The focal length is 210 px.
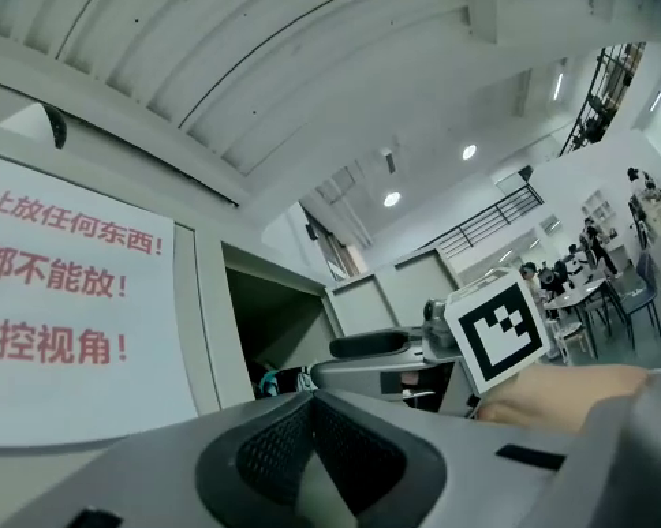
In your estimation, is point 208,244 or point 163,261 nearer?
point 163,261

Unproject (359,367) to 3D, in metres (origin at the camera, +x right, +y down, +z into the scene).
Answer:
(0.025, 0.082, 0.151)

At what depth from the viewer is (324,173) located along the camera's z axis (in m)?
1.19

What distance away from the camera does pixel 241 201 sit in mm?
1174

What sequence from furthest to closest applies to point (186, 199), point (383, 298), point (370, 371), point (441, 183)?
point (441, 183) → point (186, 199) → point (383, 298) → point (370, 371)

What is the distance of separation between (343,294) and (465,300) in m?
0.29

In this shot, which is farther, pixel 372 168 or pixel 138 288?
pixel 372 168

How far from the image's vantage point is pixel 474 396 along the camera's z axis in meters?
0.12

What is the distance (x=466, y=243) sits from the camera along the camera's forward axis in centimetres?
582.8

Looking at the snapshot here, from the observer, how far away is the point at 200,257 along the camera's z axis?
6.21 inches

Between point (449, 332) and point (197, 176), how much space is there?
1.20 m

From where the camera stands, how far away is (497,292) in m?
0.12

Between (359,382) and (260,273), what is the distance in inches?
7.26

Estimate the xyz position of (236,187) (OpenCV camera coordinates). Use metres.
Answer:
(-0.521, -0.451, 1.091)

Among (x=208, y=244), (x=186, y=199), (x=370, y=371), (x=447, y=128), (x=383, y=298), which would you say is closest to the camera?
(x=370, y=371)

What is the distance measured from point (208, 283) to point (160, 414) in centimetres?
10.6

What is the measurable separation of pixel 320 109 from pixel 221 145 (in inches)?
23.50

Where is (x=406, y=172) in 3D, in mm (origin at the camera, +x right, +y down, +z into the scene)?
(1971, -2385, 5167)

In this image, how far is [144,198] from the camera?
12.9 centimetres

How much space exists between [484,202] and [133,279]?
24.960ft

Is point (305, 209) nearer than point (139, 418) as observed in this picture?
No

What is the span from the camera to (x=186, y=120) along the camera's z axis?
811 mm

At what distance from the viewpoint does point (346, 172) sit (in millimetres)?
4556
